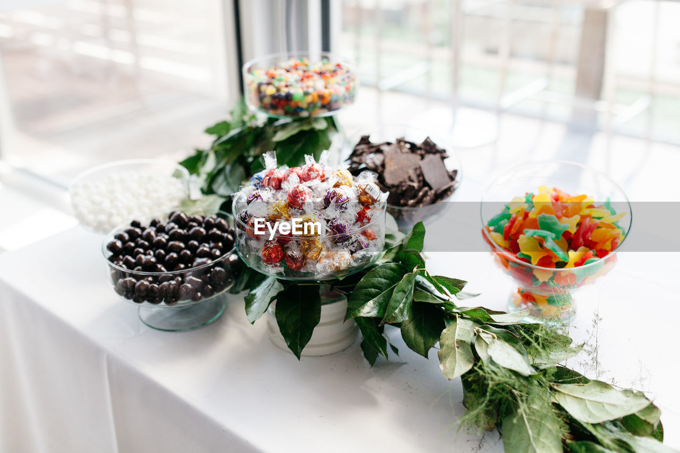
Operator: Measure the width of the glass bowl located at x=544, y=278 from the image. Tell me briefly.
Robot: Approximately 19.8 cm.
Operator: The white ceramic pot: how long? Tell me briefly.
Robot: Around 11.1 cm, longest side.
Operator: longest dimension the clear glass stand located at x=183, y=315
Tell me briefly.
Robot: Maybe 11.0 cm.
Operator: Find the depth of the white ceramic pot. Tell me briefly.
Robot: Around 104.3 cm.
